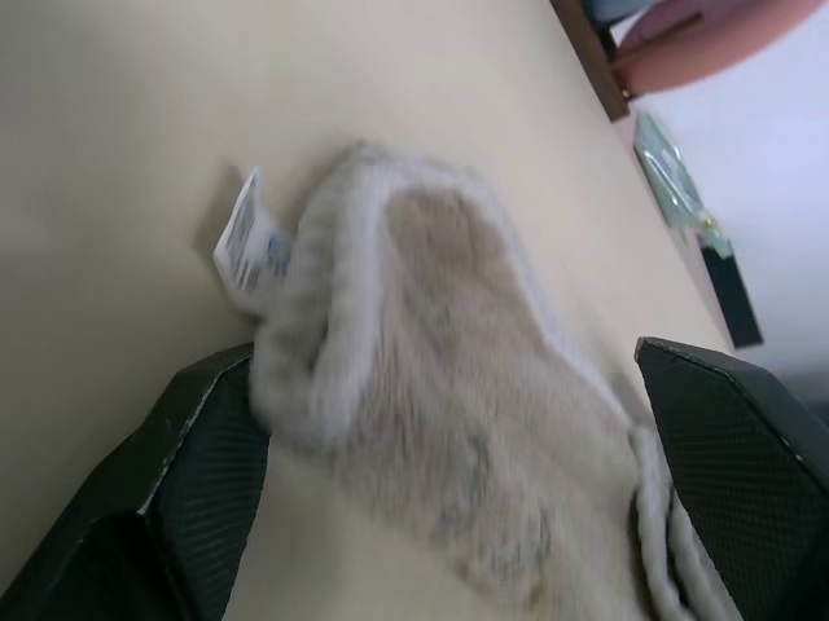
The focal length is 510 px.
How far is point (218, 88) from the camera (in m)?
0.10
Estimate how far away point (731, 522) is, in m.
0.07
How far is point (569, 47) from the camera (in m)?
0.42
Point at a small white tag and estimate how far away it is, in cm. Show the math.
Pixel: (248, 241)
Edge pixels: (225, 227), (289, 256)
Span in the image = sqrt((289 - 225)^2 + (256 - 227)^2) = 70 px
True span: about 1.2 cm
Distance from the camera = focal length * true span / span in the image = 510 * 1.2 / 70 = 8.7 cm
